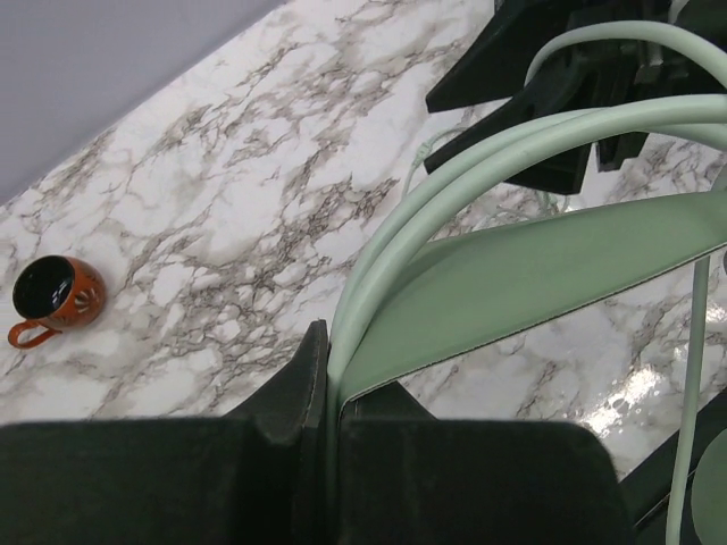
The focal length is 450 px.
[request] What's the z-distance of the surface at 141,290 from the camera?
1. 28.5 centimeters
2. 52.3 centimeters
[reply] 2
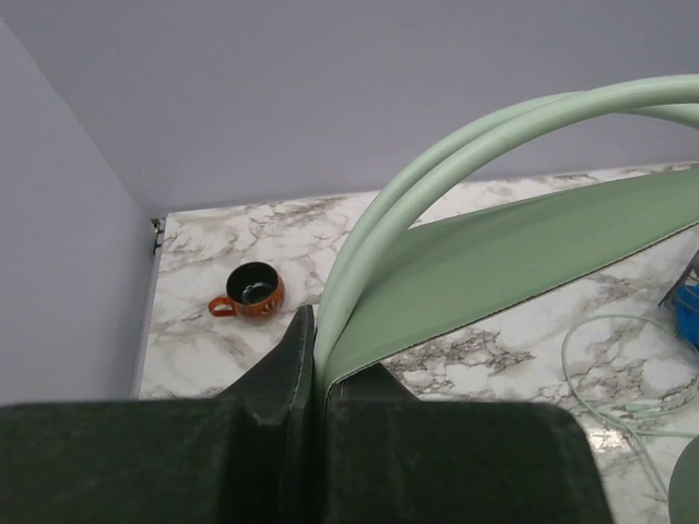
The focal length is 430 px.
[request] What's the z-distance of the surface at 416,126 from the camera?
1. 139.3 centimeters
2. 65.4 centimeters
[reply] 2
